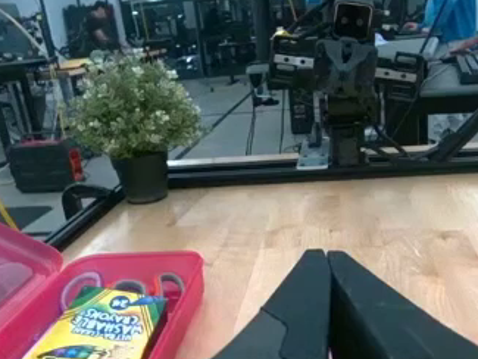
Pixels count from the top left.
Query: Tell me the gap between the fingertips and the crayon box at column 97, row 331. Report lengths in millimetres. A rough figure will do. Use a full sentence.
Result: From the end effector fingertips to the crayon box at column 97, row 331 it is 292 millimetres.
